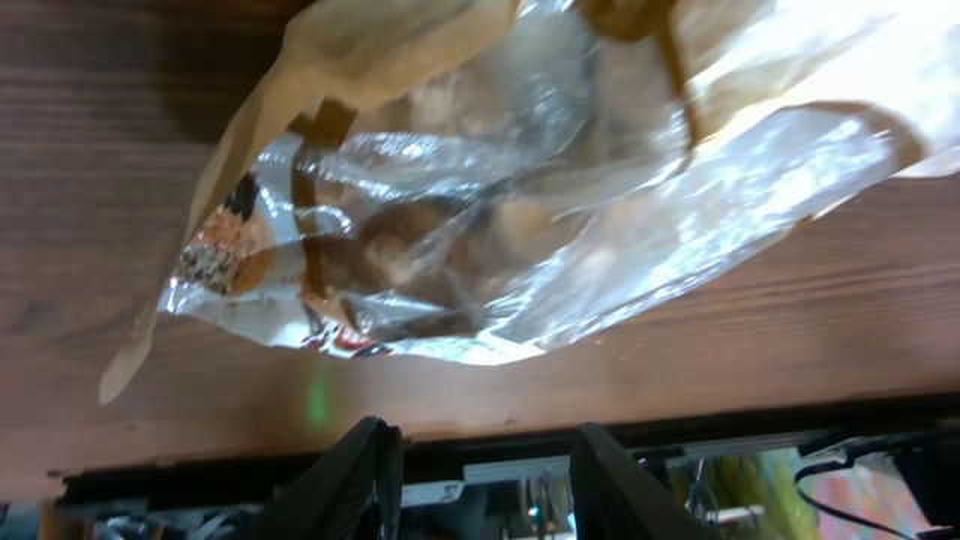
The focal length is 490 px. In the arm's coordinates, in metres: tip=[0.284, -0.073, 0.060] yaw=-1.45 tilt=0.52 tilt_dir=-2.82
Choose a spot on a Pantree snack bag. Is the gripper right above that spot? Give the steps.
Pantree snack bag: at (474, 209)
Going straight down, the gripper lands at: (463, 313)
Error right in the image ~ 0.004 m
Error up in the image ~ 0.019 m
Image right, in the arm's axes = (cos(yaw), sin(yaw)) = (cos(-1.45), sin(-1.45)) = (0.121, -0.993)
Image up, in the arm's axes = (-sin(yaw), cos(yaw)) = (0.993, 0.121)
Move = error right * image right + error up * image up = 0.004 * (0.121, -0.993) + 0.019 * (0.993, 0.121) = (0.019, -0.002) m
Target = tip + move = (0.284, -0.073) + (0.019, -0.002) = (0.303, -0.075) m
Length of the move = sqrt(0.019**2 + (-0.002)**2) = 0.019 m
Lined up (within 0.02 m)? 0.019 < 0.02, so yes
